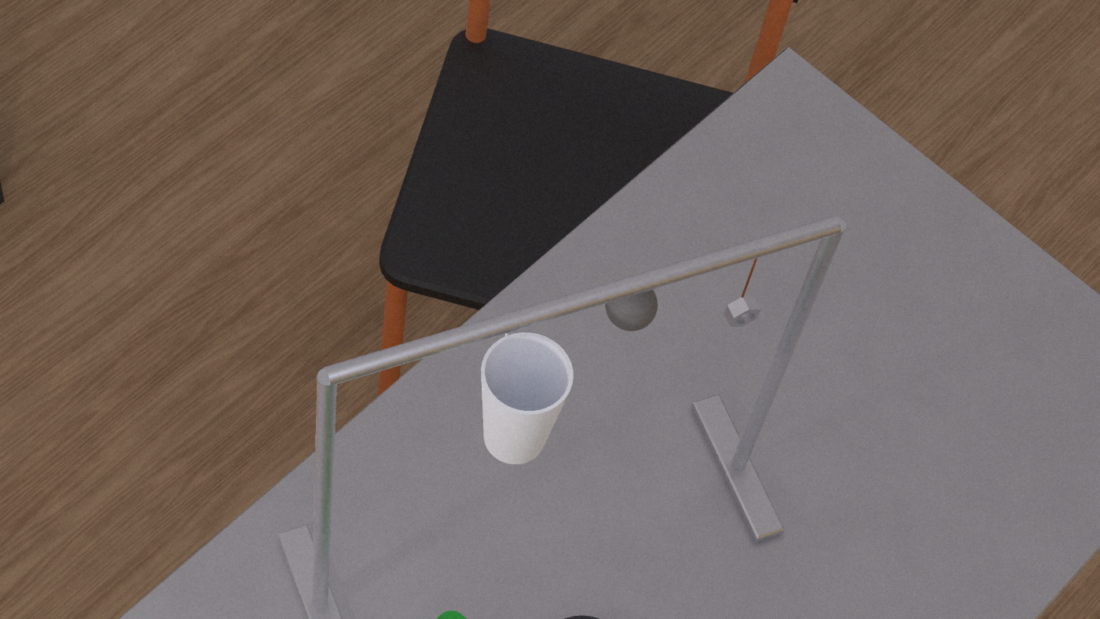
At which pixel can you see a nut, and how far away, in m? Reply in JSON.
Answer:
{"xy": [742, 311], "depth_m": 1.839}

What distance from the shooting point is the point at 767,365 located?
2.26m

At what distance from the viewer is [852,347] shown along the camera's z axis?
228.0 centimetres

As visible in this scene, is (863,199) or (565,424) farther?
(863,199)

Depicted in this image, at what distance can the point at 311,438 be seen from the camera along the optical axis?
3.14 m

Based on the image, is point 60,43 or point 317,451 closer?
point 317,451

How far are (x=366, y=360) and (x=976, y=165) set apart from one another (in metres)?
2.02

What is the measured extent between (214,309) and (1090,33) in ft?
5.05

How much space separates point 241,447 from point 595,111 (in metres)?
0.71

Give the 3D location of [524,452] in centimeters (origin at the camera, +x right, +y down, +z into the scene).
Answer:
(-2.1, 11.6, 178.0)

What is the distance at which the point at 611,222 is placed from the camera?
232.6 centimetres

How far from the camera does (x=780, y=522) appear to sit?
2.16m

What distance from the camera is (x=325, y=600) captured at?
2.05m

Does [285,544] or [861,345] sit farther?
[861,345]

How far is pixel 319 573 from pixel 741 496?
0.44 m

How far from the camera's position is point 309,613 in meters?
2.06

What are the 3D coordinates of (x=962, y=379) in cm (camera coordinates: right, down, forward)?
(43.0, 7.3, 227.5)

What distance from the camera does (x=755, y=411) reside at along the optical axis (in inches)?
81.67
